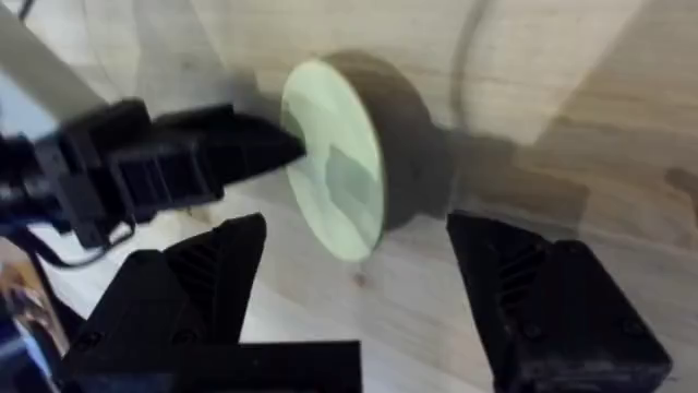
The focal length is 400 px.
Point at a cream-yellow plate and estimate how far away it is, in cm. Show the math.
Location: (338, 176)
Opposite edges: (309, 61), (358, 260)
Apparent size = √((358 - 309)² + (260 - 61)²) = 205 px
Real size ≈ 11.4 cm
Depth = focal length × real size / apparent size = 400 × 11.4 / 205 = 22.2 cm
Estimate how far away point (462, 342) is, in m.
0.257
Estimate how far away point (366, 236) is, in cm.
21.7
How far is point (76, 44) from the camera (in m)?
0.394
